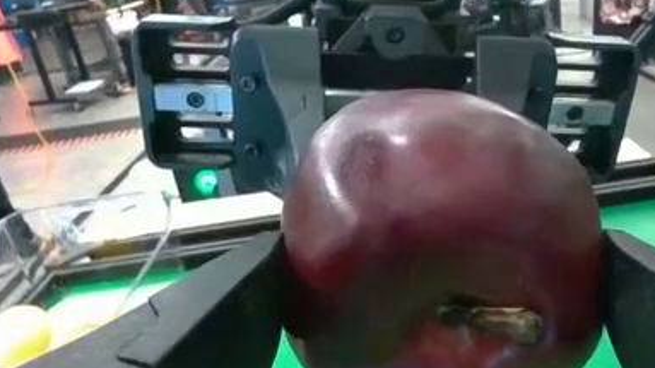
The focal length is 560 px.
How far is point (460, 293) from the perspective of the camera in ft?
0.287

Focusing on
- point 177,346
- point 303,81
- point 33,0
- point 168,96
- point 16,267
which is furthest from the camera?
point 33,0

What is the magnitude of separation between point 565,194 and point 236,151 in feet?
0.423

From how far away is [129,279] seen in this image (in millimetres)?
632

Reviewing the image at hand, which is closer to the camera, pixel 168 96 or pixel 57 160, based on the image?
pixel 168 96

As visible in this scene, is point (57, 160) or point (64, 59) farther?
point (64, 59)

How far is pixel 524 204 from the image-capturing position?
0.084 m

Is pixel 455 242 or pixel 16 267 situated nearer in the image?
pixel 455 242

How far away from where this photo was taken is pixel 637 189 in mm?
567

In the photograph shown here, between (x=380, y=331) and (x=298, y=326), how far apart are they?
1.5 cm

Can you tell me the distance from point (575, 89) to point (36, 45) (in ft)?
17.542

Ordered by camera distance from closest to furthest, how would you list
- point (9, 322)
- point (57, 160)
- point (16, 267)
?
point (9, 322) → point (16, 267) → point (57, 160)

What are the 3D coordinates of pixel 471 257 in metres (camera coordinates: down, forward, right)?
(0.011, 0.085, 0.022)

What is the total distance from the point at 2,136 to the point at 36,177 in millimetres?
1357

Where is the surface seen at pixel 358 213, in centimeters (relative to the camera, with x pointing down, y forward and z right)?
(0.4, 8.6, 0.5)

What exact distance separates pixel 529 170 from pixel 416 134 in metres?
0.019

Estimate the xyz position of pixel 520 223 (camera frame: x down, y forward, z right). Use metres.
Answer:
(0.006, 0.084, 0.030)

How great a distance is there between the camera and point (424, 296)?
0.087 metres

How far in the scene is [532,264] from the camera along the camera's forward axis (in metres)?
0.085

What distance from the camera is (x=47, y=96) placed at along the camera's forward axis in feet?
16.777

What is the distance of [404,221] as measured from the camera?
3.31 inches

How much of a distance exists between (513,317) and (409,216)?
24 mm

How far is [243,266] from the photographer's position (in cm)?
8.9
